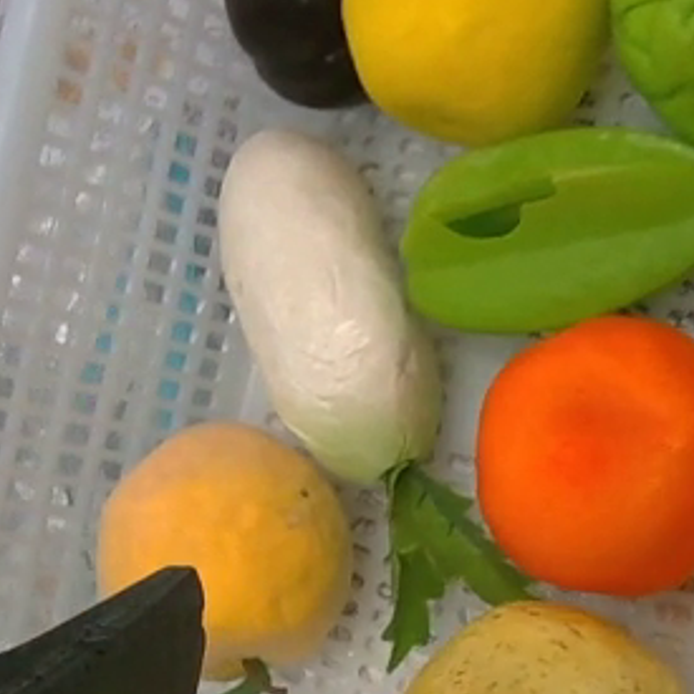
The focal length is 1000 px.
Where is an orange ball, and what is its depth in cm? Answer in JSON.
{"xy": [617, 460], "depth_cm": 24.0}
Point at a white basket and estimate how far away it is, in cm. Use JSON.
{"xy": [84, 341], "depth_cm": 29.5}
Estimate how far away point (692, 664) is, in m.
0.277
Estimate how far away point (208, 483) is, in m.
0.280
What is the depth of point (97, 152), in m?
0.295
